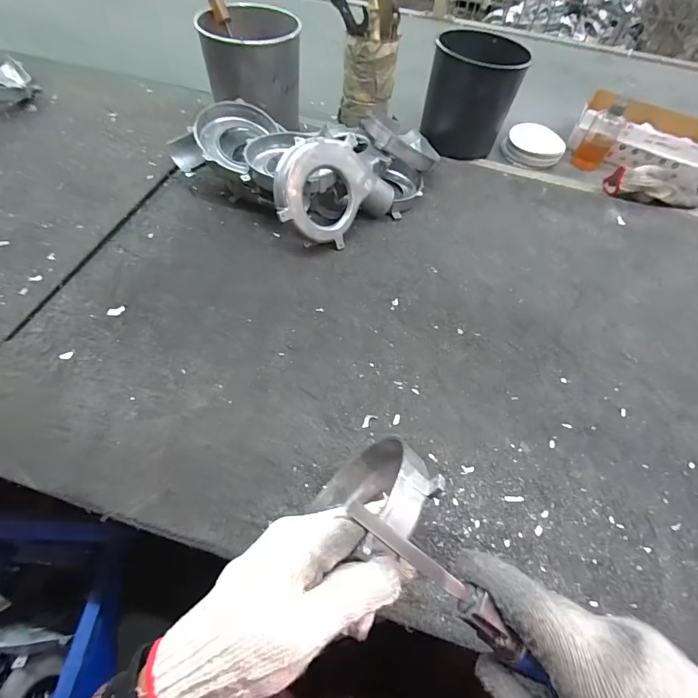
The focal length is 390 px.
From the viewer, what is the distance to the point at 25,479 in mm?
390

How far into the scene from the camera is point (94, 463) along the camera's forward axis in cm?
39.8

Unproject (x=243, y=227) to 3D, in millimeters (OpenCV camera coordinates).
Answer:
(-174, -200, 636)

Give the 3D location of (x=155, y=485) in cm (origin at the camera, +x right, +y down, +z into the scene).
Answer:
(-20.0, 14.1, 39.8)

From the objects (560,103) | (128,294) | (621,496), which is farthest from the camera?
(560,103)

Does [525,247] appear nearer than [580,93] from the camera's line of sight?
Yes

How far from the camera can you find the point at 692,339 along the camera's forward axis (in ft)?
1.894

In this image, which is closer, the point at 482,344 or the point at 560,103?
the point at 482,344

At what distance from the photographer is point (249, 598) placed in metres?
0.221

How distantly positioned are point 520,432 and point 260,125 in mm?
650

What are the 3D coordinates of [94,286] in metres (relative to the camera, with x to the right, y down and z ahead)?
(-0.358, -0.087, 0.541)

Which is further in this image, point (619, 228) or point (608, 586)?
point (619, 228)

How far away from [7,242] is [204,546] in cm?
55.9

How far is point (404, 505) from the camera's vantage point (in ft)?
0.841

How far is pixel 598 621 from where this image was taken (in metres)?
0.221

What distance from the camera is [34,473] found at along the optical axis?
393 mm

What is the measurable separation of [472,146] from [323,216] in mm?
381

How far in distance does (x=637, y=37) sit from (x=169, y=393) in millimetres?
2687

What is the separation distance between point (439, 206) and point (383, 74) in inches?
9.76

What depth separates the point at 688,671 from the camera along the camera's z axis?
20.8 cm

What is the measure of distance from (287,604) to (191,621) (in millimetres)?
62

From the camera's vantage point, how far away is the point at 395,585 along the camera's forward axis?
0.229 m

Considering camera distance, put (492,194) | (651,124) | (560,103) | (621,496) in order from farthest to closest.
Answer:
(560,103) > (651,124) > (492,194) > (621,496)
